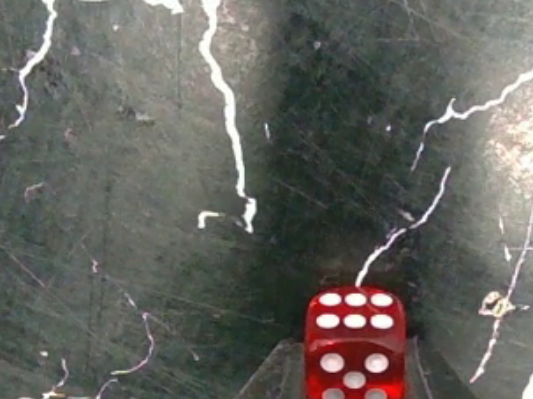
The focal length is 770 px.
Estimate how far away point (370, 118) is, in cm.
12.8
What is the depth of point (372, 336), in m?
0.137
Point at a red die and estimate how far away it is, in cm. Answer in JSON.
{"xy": [357, 317], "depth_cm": 14.0}
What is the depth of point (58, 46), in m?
0.123
